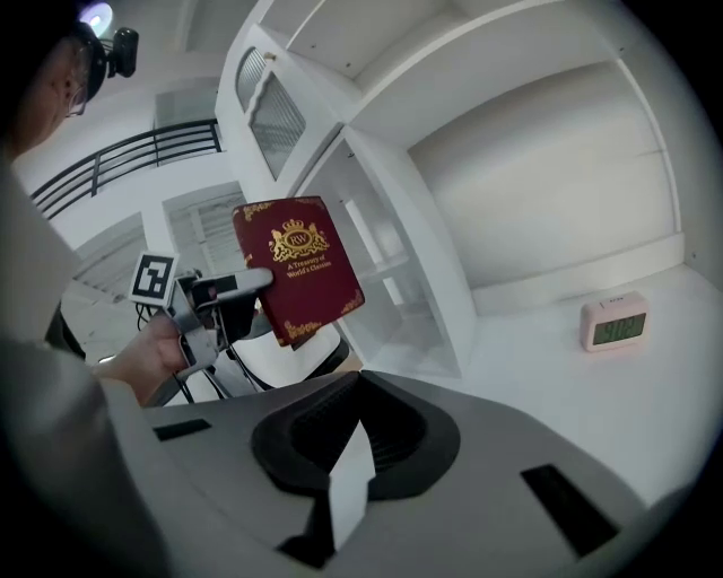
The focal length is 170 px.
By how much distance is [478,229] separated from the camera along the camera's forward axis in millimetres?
384

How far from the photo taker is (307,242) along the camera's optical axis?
0.262m

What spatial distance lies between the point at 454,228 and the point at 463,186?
113 millimetres

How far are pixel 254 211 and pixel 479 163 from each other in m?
0.490

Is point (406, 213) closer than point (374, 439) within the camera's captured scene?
No

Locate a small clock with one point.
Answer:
(612, 322)

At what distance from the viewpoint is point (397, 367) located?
1.397 ft

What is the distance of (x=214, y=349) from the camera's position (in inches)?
6.46

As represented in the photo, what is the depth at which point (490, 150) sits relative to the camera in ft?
0.912

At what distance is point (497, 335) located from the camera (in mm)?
333

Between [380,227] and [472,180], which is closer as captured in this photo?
[472,180]

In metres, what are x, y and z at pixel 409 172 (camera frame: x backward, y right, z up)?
(-0.325, 0.104, 0.252)

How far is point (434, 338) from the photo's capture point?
0.452m

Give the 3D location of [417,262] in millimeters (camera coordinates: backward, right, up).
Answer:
(-253, 85, 38)

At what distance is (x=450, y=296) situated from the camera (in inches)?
12.11

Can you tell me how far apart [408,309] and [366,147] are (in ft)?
1.698

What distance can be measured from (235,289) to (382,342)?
0.461 meters

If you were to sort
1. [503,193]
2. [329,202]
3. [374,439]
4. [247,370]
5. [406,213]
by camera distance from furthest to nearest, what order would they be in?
1. [247,370]
2. [329,202]
3. [503,193]
4. [406,213]
5. [374,439]
